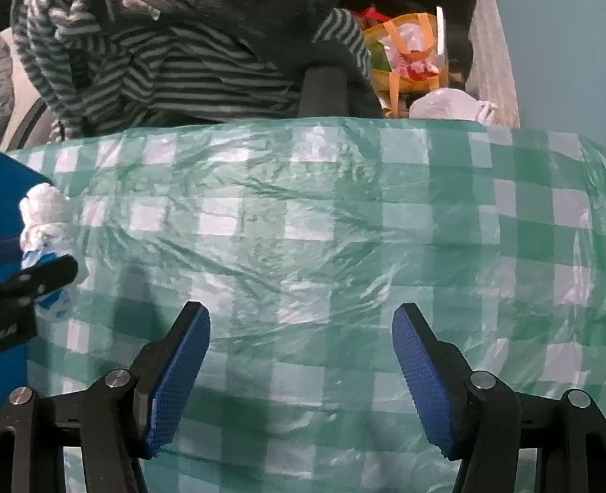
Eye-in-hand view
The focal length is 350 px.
Please tell me the depth of the cloth seen at (373, 223) as seen from the camera. (in centimeters) Digits only.
24.4
Distance between the cloth seen at (373, 223) and pixel (562, 127) please
(in centimeters) Digits only.
35.9
camera to pixel (265, 176) distance pls
(in centimeters) Digits only.
26.7
